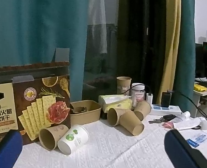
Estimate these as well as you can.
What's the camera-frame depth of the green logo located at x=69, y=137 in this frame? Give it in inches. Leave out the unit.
18.6
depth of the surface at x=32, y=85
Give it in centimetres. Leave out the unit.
47.5
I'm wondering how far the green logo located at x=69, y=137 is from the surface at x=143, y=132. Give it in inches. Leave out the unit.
11.7
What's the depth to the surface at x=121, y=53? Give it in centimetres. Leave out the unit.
147.0
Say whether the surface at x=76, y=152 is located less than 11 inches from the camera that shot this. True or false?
false
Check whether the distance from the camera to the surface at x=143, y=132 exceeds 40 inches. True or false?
false
